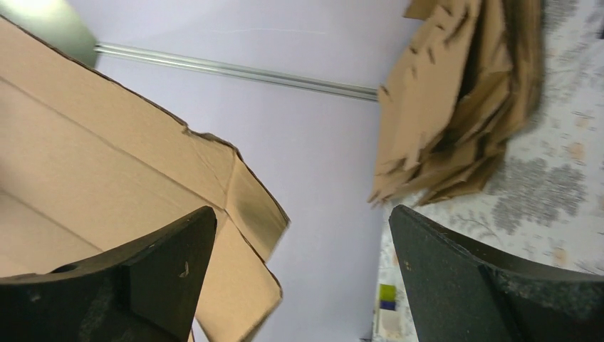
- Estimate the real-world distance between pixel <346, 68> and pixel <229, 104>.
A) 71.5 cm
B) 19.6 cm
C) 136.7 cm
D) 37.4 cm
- D)
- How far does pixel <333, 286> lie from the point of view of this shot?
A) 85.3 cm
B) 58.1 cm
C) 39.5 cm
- A)
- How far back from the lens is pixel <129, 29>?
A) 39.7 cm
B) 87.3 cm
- B)
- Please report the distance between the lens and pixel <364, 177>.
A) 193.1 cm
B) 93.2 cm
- B)
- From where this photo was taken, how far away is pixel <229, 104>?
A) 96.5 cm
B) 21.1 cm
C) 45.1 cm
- A)
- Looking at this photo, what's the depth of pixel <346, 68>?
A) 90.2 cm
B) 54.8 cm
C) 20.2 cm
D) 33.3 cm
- A)
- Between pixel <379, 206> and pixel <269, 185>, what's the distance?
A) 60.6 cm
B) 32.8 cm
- B)
